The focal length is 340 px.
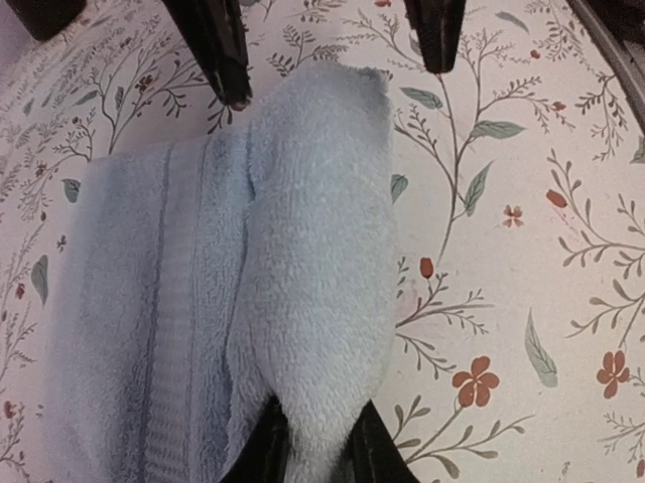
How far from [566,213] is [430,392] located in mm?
96

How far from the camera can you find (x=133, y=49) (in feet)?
0.767

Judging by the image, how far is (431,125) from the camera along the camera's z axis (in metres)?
0.151

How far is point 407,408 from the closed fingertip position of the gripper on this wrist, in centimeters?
3.6

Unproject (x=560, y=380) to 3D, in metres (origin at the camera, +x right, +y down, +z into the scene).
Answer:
(0.092, 0.055, 0.101)

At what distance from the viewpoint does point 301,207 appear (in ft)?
0.305

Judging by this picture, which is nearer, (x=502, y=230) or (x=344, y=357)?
(x=344, y=357)

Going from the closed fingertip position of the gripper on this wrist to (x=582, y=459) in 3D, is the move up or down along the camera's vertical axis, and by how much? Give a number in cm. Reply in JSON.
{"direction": "down", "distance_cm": 3.4}

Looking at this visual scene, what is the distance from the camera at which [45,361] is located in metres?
0.140

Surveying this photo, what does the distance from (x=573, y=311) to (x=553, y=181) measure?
59mm

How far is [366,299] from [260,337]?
1.15 inches

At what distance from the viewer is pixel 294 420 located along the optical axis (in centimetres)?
7.4

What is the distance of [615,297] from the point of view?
106mm

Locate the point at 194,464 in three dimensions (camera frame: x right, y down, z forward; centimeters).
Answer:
(-4.8, 8.7, 10.5)

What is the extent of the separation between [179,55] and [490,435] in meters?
0.284

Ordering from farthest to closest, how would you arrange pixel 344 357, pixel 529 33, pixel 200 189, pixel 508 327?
pixel 529 33 > pixel 200 189 > pixel 508 327 > pixel 344 357

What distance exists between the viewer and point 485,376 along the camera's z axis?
10.8 cm

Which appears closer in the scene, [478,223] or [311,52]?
[478,223]

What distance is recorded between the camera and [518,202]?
0.427ft

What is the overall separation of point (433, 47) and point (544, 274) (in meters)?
0.097

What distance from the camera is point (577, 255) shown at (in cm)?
11.7

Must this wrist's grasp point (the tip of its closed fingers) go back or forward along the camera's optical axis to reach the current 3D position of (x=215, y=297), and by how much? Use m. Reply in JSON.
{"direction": "forward", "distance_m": 0.034}

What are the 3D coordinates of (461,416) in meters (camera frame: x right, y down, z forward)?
(0.051, 0.064, 0.104)

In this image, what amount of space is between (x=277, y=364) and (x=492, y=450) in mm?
87

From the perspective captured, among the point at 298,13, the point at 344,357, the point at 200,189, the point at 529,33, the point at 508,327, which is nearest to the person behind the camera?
the point at 344,357

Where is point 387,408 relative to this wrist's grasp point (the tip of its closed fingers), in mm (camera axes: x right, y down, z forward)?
(24, 9, 17)

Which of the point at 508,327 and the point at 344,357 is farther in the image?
the point at 508,327
